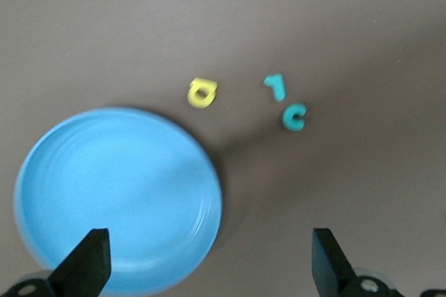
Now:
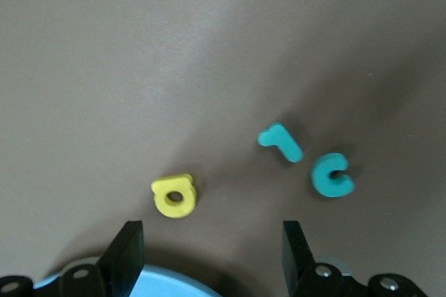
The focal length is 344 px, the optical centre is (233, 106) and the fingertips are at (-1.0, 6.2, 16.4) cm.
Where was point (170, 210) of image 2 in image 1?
[193, 101]
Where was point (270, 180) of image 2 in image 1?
[260, 106]
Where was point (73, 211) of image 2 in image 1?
[132, 78]
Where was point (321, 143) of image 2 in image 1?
[297, 96]
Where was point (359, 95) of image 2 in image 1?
[327, 79]
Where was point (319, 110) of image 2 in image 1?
[303, 77]
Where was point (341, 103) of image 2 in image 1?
[316, 79]
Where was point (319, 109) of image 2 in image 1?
[304, 77]
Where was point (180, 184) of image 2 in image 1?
[209, 87]
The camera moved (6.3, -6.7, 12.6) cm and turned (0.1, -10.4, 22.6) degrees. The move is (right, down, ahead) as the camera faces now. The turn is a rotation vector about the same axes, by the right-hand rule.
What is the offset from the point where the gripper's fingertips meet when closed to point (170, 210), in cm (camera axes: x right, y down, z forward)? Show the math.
In image 1: (193, 101)
Lens distortion: small
Corrected for the turn = (193, 101) rotated by (-0.1, 10.4, -22.6) degrees = (255, 105)
Shift in y = 105 - 210 = -105 px
Pixels from centre = 105 - 106 = -1 px
Depth = (focal length * move down - pixels from centre * move ahead) / shift = (344 * (-6.7) - (-1) * 12.6) / (-105) = (-2304.8 - (-12.6)) / (-105) = -2292.2 / (-105) = 21.8 cm
Right of the camera = (x - centre x) * depth / focal length = (170 - 233) * 21.8 / 344 = -4.0 cm
Down from the camera = (y - centre y) * depth / focal length = (210 - 106) * 21.8 / 344 = 6.6 cm
Offset = (right, down, depth) - fingertips = (-4.0, 6.6, 21.8) - (-1.0, 6.2, 16.4) = (-3.0, 0.4, 5.4) cm
Would closing now pinch that exact spot? no
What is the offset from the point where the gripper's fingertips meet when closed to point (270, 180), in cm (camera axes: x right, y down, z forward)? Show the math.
In image 1: (260, 106)
Lens distortion: small
Corrected for the turn = (260, 106) rotated by (-0.1, 10.4, -22.6) degrees = (321, 83)
Shift in y = 83 - 180 = -97 px
Pixels from centre = 83 - 106 = -23 px
Depth = (focal length * move down - pixels from centre * move ahead) / shift = (344 * (-6.7) - (-23) * 12.6) / (-97) = (-2304.8 - (-289.8)) / (-97) = -2015 / (-97) = 20.8 cm
Right of the camera = (x - centre x) * depth / focal length = (270 - 233) * 20.8 / 344 = 2.2 cm
Down from the camera = (y - centre y) * depth / focal length = (180 - 106) * 20.8 / 344 = 4.5 cm
Offset = (right, down, depth) - fingertips = (2.2, 4.5, 20.8) - (-1.0, 6.2, 16.4) = (3.2, -1.7, 4.4) cm
Would closing now pinch that exact spot? no
